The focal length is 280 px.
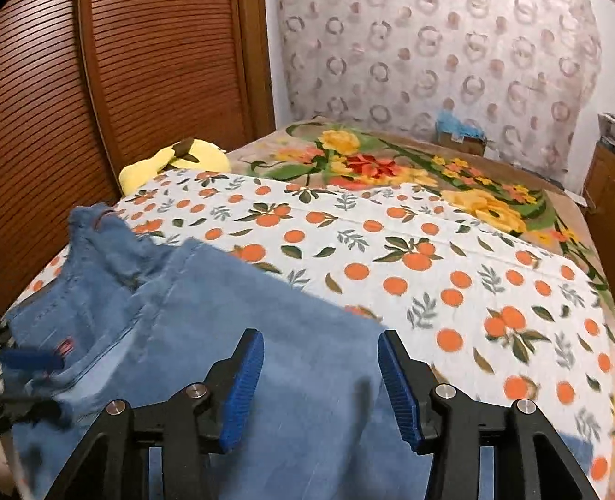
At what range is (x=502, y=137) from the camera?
1.46m

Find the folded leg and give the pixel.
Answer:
(277, 342)

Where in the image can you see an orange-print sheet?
[415,273]

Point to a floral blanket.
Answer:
[392,167]

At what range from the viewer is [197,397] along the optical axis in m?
0.07

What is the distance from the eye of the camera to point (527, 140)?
1.36m

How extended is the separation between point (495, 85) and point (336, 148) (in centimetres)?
122.5

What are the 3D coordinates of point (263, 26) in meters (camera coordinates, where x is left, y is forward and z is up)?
(0.320, 1.496, 1.521)

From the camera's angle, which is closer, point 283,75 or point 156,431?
point 156,431

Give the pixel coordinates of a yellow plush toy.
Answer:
(175, 163)

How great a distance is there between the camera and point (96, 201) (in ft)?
2.44

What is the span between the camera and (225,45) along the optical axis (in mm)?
943

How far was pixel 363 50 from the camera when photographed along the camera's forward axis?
156.0cm

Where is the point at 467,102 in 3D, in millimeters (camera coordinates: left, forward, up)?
(-1018, 1467, 969)

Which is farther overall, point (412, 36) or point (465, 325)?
point (412, 36)

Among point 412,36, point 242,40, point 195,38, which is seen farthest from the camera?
point 412,36

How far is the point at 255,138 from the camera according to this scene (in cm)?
131.3

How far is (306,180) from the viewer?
911 mm

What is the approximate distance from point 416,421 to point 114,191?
1038 millimetres

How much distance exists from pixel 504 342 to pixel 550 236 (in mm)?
801

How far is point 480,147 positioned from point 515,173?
475mm
